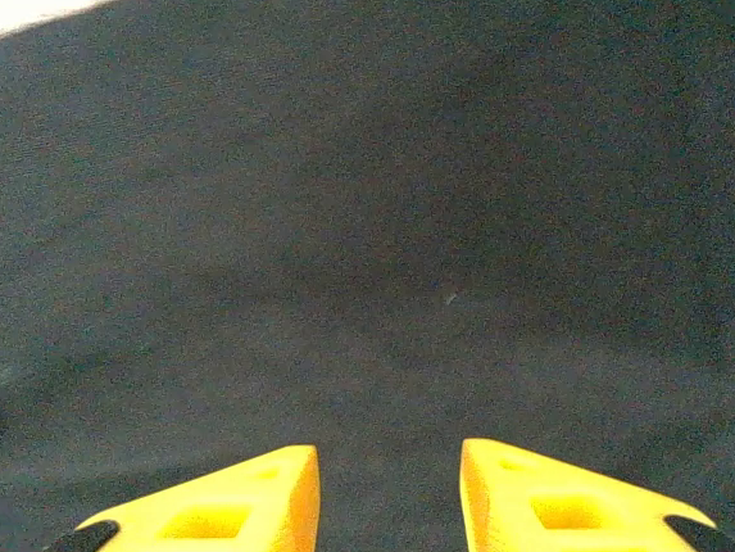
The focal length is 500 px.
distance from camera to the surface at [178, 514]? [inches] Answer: The surface at [178, 514] lies at roughly 2.7 in from the camera.
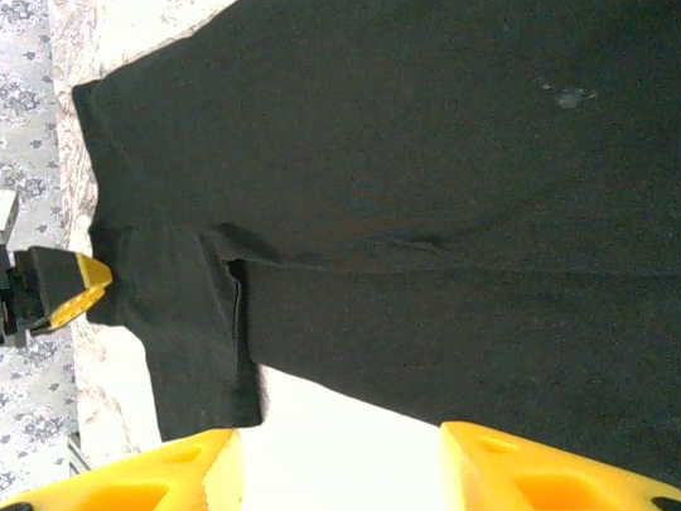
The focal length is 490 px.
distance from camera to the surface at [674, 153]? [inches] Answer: The surface at [674, 153] lies at roughly 6.0 in from the camera.
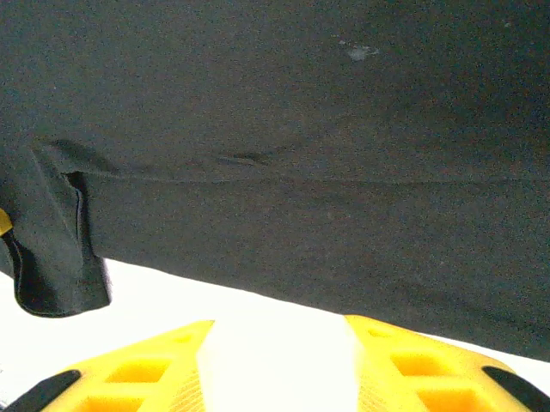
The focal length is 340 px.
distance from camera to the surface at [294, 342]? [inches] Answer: The surface at [294, 342] lies at roughly 8.2 in from the camera.
